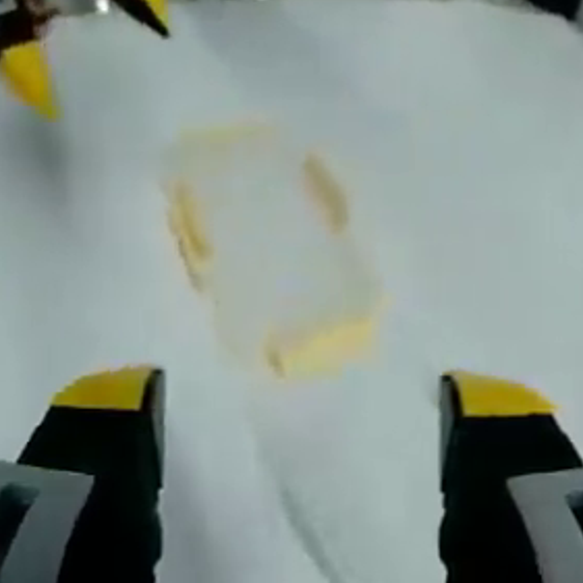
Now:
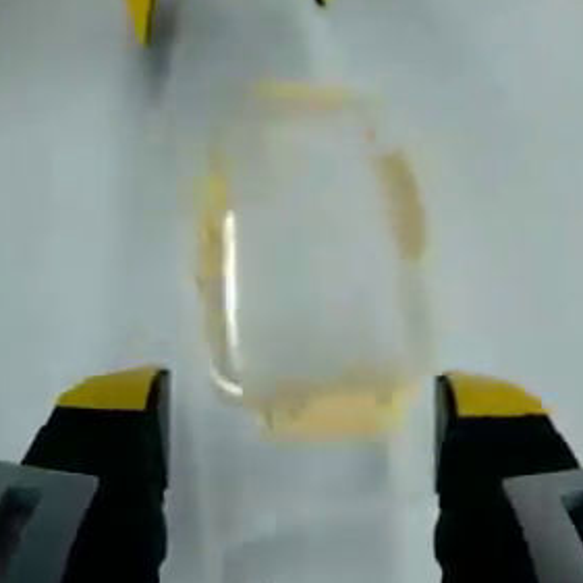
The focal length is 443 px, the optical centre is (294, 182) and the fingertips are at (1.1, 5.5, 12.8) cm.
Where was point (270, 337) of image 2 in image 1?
[244, 330]
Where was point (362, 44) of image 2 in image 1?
[254, 85]
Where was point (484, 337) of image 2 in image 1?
[422, 285]
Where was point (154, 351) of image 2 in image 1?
[148, 355]
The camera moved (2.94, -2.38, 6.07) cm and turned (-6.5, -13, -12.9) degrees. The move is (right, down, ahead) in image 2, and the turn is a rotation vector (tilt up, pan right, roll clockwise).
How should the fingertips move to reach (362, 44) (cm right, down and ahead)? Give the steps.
Match in image 1: (254, 85)
Lens distortion: too large to triangulate
Depth by eye ≈ 32.6 cm
Right of the camera ≈ 5.2 cm
Down from the camera ≈ -10.6 cm
Offset = (right, down, depth) - fingertips = (5.2, -10.6, 32.6) - (1.1, 5.5, 12.8) = (4.1, -16.1, 19.8) cm
Would the fingertips close on that exact spot? no
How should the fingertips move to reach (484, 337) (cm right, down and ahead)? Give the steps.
Match in image 1: (422, 285)
Lens distortion: too large to triangulate
Depth by eye ≈ 20.5 cm
Right of the camera ≈ 9.9 cm
Down from the camera ≈ 8.0 cm
Offset = (right, down, depth) - fingertips = (9.9, 8.0, 20.5) - (1.1, 5.5, 12.8) = (8.8, 2.5, 7.7) cm
Would the fingertips close on that exact spot? no
